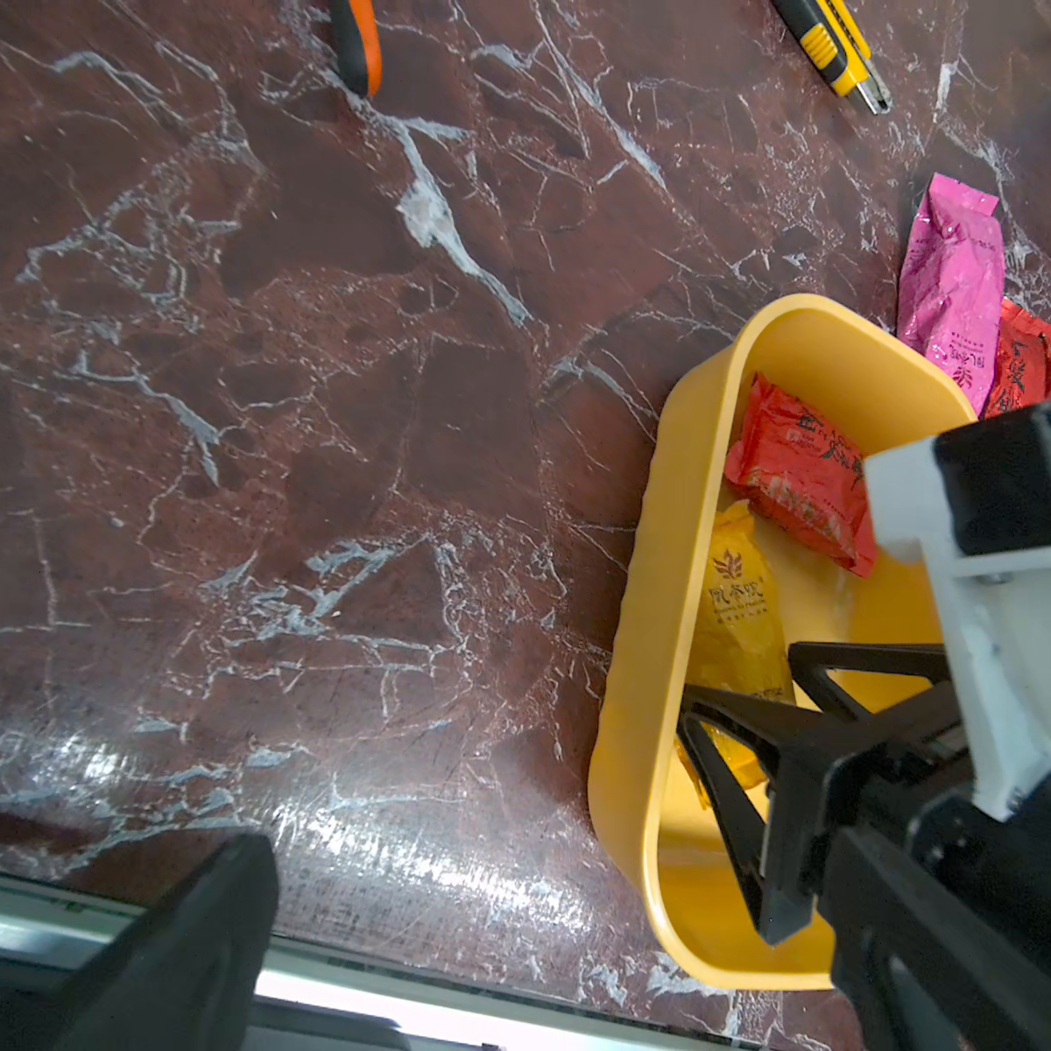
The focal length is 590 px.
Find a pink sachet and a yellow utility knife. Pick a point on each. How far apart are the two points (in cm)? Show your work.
Pink sachet: pixel (951, 278), depth: about 33.5 cm
Yellow utility knife: pixel (841, 52), depth: about 32.4 cm
Gap across the image: about 13.2 cm
Depth gap = 33.5 - 32.4 = 1.1 cm
Straight-line distance = sqrt(gap across the image^2 + depth gap^2) = sqrt(13.2^2 + 1.1^2) = 13.2 cm
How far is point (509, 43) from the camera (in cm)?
25.6
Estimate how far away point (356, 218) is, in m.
0.226
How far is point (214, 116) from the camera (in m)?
0.207
